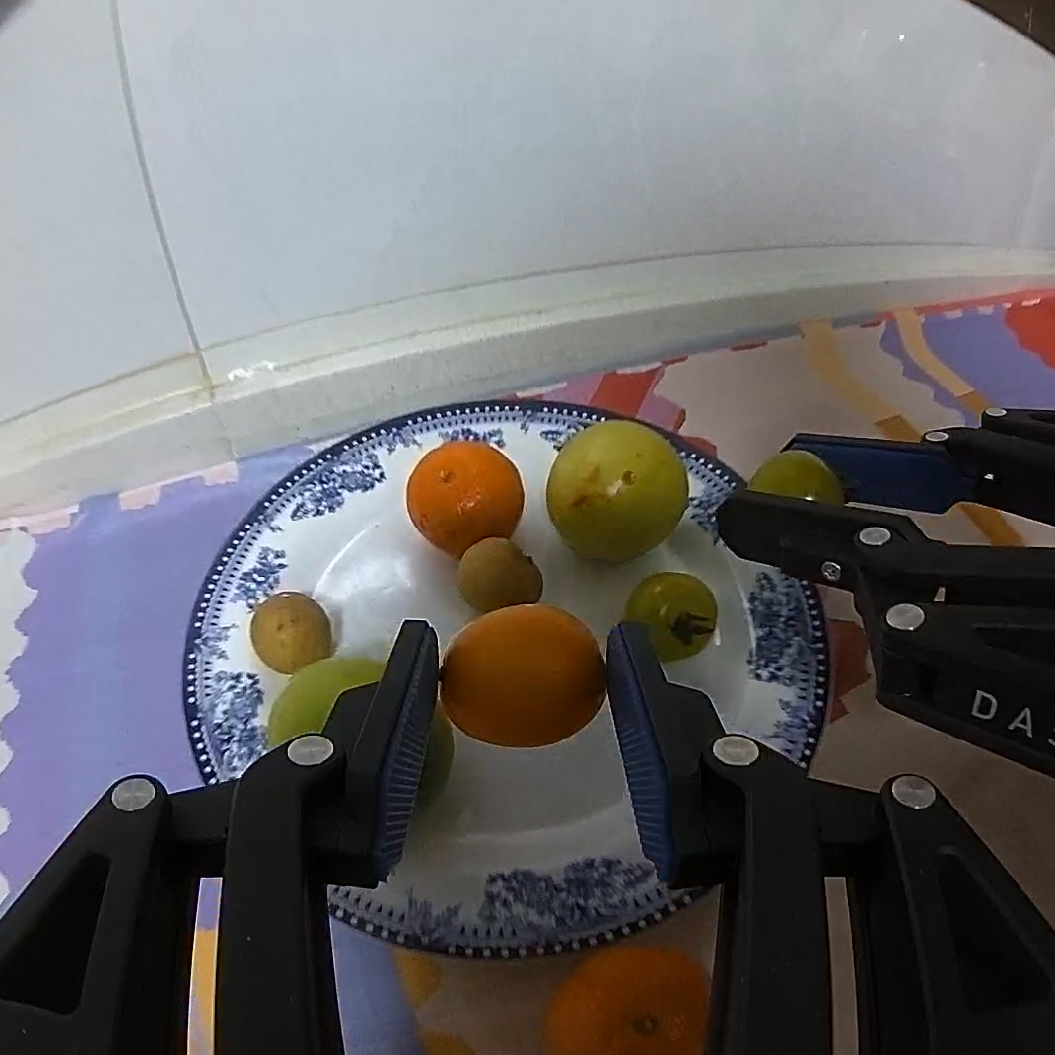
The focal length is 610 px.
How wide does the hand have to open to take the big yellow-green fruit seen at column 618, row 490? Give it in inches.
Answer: 1.9
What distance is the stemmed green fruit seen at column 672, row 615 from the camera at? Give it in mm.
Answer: 173
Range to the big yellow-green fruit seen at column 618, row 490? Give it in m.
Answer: 0.191
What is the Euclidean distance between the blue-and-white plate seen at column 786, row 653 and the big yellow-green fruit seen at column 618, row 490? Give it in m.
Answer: 0.077
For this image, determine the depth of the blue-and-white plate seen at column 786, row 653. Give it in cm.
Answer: 17.7
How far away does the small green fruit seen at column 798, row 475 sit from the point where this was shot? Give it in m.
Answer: 0.147
